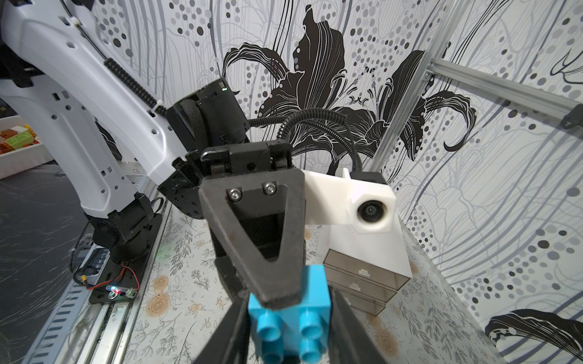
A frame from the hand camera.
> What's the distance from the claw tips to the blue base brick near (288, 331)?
The gap between the jaw tips and the blue base brick near (288, 331) is about 0.017 m.
